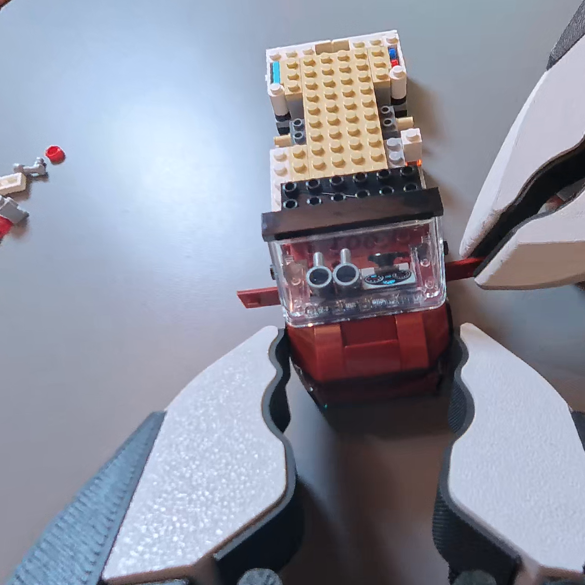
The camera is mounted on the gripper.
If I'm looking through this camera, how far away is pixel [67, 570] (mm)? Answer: 62 millimetres
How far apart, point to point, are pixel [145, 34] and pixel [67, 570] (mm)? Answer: 303 millimetres
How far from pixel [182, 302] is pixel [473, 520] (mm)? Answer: 152 millimetres
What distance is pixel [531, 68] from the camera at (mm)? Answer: 215 millimetres
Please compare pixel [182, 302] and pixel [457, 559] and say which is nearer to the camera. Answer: Pixel [457, 559]
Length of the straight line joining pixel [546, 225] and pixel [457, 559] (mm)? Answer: 88 millimetres
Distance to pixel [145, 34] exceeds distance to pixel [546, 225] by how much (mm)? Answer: 188 millimetres
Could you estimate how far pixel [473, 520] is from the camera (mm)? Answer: 59 millimetres
